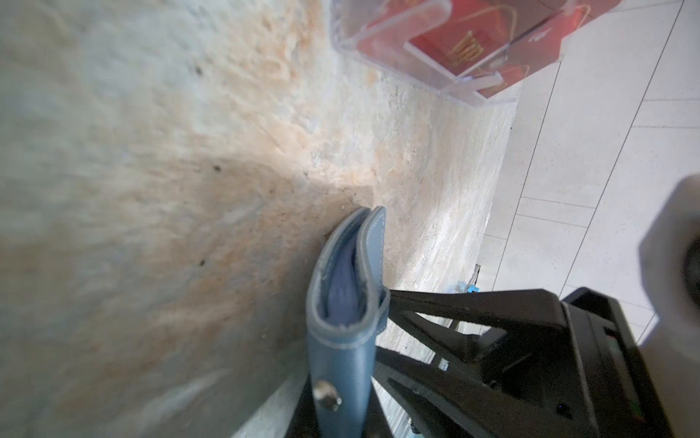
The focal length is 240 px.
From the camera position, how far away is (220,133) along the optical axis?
0.06m

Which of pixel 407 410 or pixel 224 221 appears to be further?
pixel 407 410

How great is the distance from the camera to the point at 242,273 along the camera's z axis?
2.73 inches

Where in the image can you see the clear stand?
(466, 81)

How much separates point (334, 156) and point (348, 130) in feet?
0.04

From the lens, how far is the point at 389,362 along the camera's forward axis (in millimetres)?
109

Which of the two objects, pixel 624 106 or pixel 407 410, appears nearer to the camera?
pixel 407 410

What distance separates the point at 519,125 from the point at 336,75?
60.6 centimetres

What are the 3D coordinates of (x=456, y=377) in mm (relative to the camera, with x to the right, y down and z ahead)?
(47, 53, 95)

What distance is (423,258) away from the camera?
0.21 meters

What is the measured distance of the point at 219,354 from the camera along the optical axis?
70 millimetres

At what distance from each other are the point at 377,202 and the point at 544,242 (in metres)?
0.61

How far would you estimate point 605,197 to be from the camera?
467 millimetres

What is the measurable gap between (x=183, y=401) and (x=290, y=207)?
0.06 m

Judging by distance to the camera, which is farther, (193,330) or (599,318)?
(599,318)

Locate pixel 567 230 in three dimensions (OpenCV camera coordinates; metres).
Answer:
(0.489, -0.006, 0.515)

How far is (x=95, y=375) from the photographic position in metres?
0.05

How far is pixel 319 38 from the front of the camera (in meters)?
0.07
